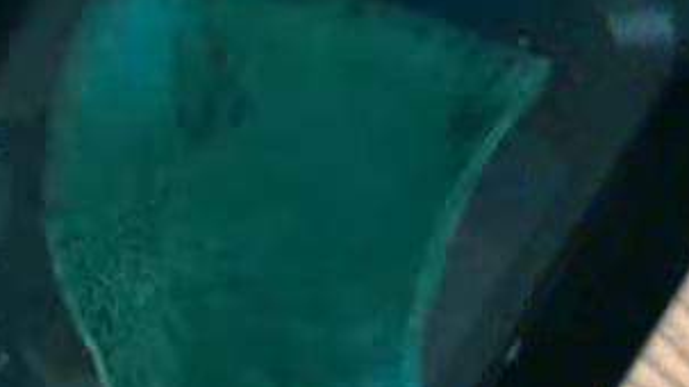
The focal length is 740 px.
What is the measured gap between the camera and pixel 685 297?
0.870ft

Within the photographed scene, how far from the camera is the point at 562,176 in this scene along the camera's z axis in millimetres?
240

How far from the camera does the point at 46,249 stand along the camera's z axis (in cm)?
17.8

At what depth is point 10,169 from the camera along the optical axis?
178 mm

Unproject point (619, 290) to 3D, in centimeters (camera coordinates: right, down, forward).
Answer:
(7.6, 2.7, 22.1)

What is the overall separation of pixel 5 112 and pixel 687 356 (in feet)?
0.762

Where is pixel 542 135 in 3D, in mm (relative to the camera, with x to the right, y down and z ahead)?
(59, -17, 236)

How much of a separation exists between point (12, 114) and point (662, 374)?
223mm

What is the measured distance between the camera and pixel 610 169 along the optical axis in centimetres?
24.5

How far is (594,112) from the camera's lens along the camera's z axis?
9.54 inches

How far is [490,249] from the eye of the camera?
23.3 cm

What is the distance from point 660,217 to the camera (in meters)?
0.226

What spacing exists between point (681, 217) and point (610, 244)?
0.070 ft
